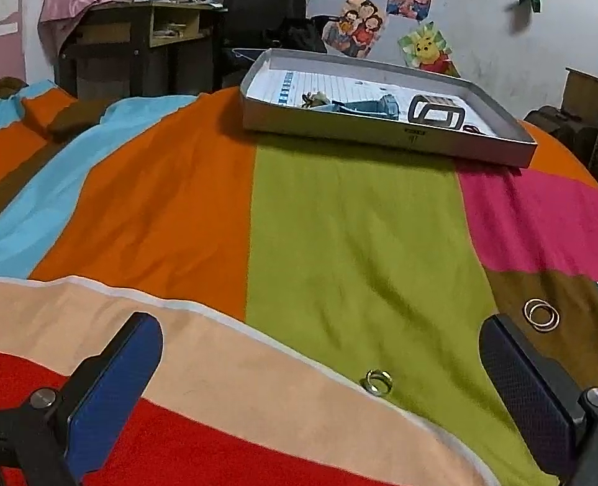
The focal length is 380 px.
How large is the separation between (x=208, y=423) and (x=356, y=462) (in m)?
0.09

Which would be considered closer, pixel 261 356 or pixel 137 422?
pixel 137 422

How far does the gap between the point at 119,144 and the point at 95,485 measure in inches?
14.78

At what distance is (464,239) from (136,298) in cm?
29.6

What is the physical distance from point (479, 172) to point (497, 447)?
299 mm

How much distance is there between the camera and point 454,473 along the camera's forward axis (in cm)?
18.1

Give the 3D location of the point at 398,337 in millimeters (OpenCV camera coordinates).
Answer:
(77, 74, 285)

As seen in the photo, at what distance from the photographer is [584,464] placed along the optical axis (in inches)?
1.81

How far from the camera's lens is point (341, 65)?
0.56m

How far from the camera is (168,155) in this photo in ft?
1.22

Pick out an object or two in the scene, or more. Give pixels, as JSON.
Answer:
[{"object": "small ring", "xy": [379, 381]}]

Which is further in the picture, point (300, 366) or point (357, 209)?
point (357, 209)

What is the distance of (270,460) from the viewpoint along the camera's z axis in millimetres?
186

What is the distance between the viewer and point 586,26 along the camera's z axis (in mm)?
1720

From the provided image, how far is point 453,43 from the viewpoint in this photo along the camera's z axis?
6.376 feet

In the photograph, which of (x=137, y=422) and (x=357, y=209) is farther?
(x=357, y=209)

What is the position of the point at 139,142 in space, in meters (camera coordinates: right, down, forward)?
(-0.186, -0.112, 0.404)

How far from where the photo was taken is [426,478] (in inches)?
7.05
